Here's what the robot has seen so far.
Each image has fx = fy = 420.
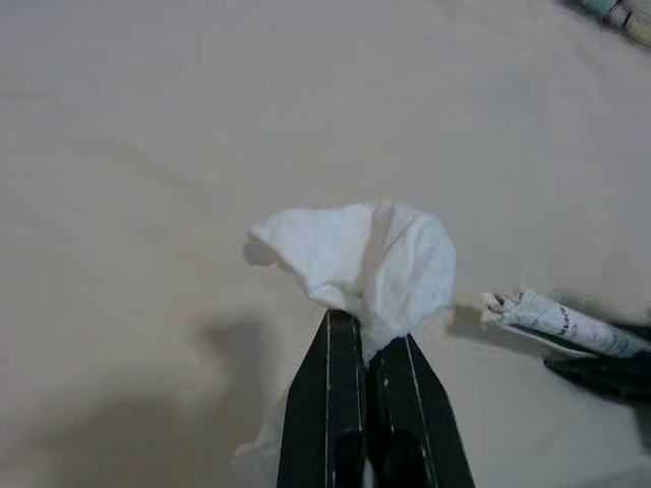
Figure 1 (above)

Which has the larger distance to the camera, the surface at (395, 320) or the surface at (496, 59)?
The surface at (496, 59)
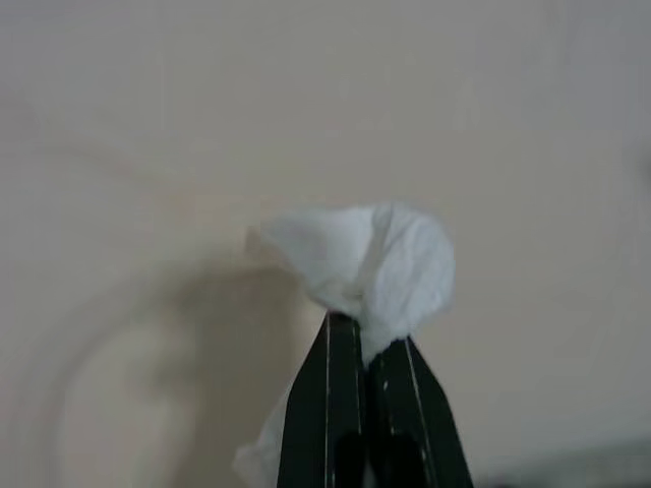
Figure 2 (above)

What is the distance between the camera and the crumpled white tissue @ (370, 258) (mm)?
Approx. 95 mm
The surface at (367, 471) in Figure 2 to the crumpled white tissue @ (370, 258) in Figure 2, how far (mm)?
Approx. 43 mm
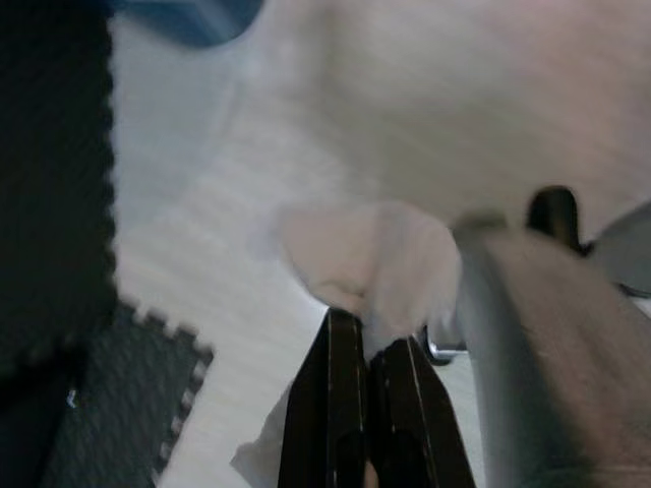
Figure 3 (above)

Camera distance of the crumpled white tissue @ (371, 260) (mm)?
Approx. 109 mm
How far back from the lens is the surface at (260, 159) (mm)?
Approx. 603 mm
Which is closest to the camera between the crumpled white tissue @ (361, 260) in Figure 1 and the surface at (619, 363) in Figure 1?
The crumpled white tissue @ (361, 260) in Figure 1
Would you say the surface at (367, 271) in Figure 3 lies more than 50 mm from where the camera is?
Yes
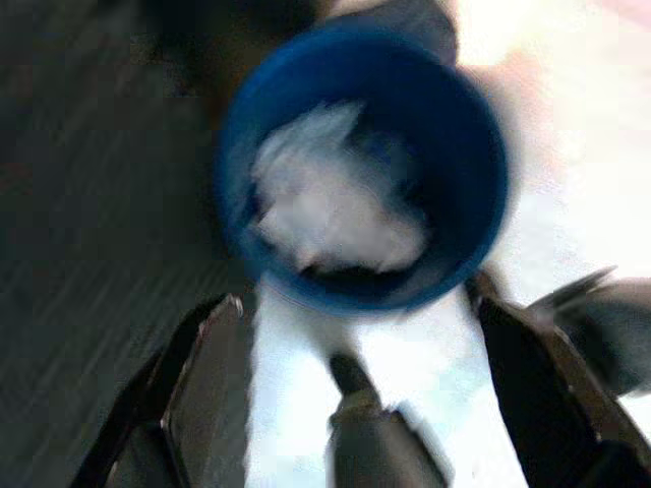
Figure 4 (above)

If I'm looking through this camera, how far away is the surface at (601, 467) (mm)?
Approx. 65 mm
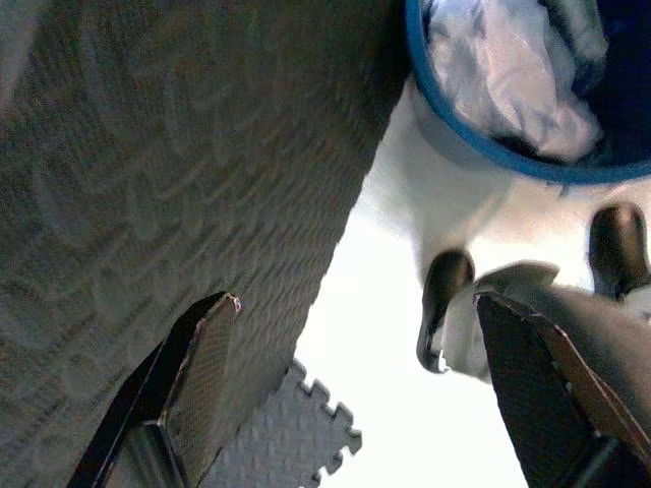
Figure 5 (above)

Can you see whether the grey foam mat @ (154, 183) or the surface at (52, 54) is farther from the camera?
The grey foam mat @ (154, 183)
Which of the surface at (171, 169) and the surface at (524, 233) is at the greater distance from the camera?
The surface at (524, 233)
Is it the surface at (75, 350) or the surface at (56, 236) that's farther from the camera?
The surface at (75, 350)
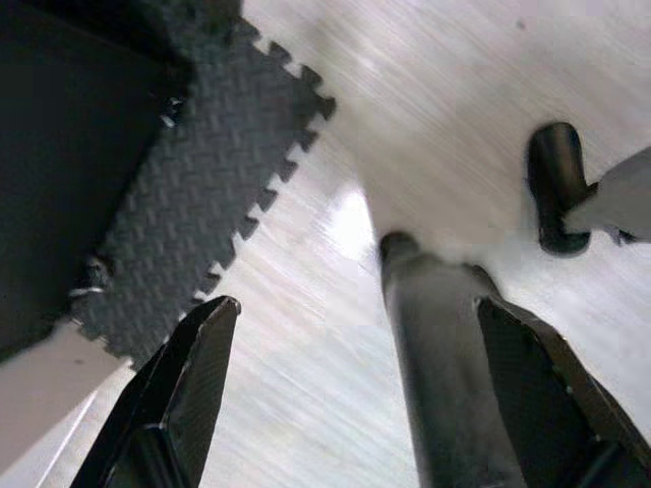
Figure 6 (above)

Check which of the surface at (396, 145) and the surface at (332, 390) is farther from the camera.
The surface at (332, 390)
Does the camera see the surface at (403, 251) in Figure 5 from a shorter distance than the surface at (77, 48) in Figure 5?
No
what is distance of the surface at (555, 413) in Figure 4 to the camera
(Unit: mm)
Approx. 75 mm
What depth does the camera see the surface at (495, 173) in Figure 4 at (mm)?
Approx. 405 mm
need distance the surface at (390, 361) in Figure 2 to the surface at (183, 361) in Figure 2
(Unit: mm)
Approx. 199 mm
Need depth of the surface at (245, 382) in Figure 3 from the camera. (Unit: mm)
Approx. 652 mm
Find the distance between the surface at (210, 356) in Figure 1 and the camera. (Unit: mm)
Approx. 210 mm
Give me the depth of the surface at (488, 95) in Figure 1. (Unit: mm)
Approx. 406 mm
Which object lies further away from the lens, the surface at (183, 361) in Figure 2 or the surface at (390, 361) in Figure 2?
The surface at (183, 361) in Figure 2
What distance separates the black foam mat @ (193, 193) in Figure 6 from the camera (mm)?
Approx. 618 mm
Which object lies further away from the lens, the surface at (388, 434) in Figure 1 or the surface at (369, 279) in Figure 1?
The surface at (369, 279) in Figure 1
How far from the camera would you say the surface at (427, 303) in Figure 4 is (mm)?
Approx. 403 mm
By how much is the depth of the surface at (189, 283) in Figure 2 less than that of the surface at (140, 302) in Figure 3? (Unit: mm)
404 mm
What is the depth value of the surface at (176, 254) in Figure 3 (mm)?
Approx. 645 mm
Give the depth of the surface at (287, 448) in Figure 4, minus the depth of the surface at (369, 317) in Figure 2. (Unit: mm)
554 mm
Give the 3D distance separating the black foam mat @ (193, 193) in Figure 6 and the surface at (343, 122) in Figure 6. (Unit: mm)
Approx. 245 mm
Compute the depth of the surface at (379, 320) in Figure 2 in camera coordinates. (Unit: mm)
Approx. 82 mm
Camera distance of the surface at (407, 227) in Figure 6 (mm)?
Approx. 608 mm
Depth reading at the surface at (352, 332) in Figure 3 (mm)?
Approx. 86 mm
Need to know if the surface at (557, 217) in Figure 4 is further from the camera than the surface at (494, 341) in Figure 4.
Yes
